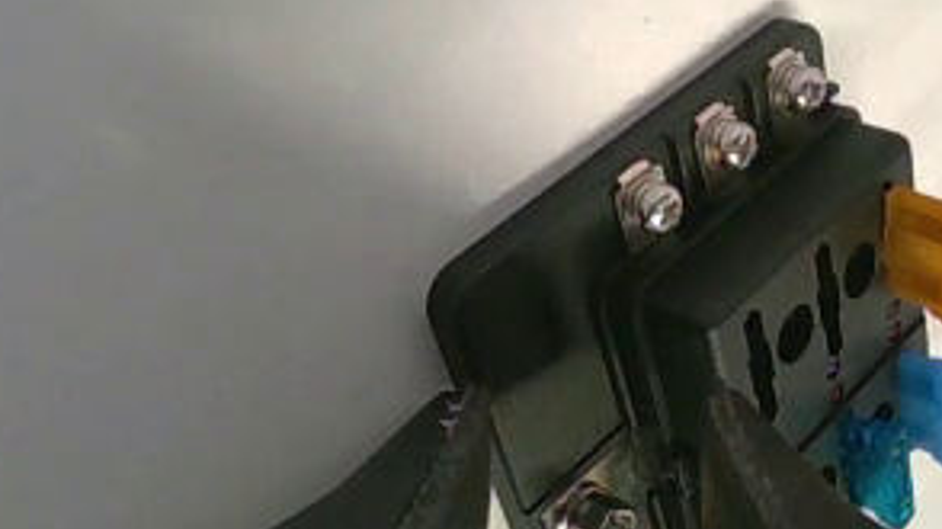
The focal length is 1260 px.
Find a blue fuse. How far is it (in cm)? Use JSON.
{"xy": [930, 383], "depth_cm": 17.9}
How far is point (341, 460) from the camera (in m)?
0.14
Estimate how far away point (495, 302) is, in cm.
14.0
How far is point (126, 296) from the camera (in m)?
0.11
